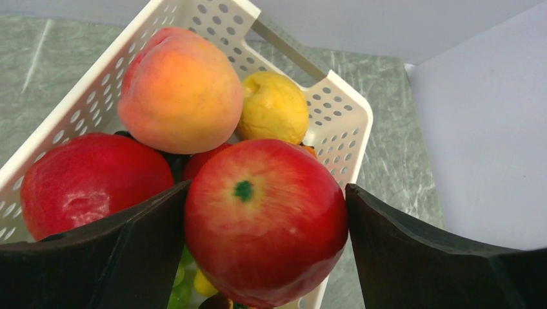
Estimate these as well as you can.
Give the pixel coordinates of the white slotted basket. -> 348,103
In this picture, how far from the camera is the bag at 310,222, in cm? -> No bag visible.
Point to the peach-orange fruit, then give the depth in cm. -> 180,90, 14.5 cm
